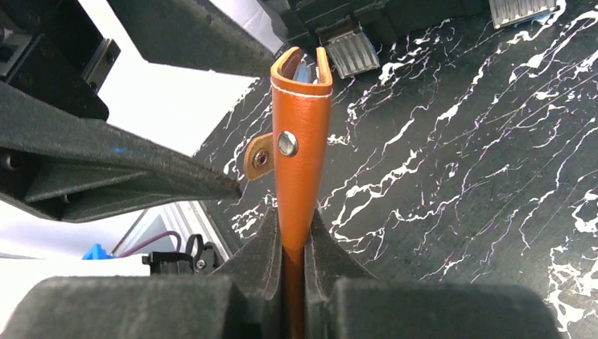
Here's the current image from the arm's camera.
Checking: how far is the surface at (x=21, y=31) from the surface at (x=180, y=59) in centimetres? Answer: 6.5 cm
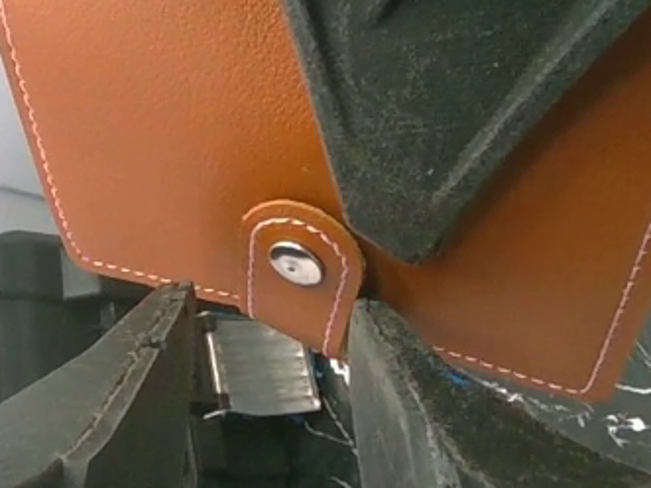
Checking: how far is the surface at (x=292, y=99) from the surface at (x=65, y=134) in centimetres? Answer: 4.0 cm
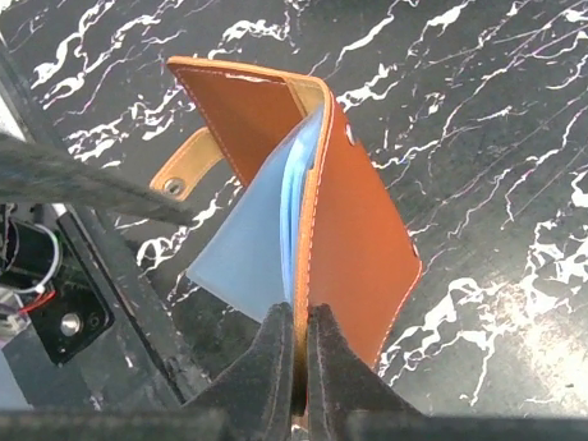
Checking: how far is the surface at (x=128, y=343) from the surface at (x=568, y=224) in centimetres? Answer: 37.3 cm
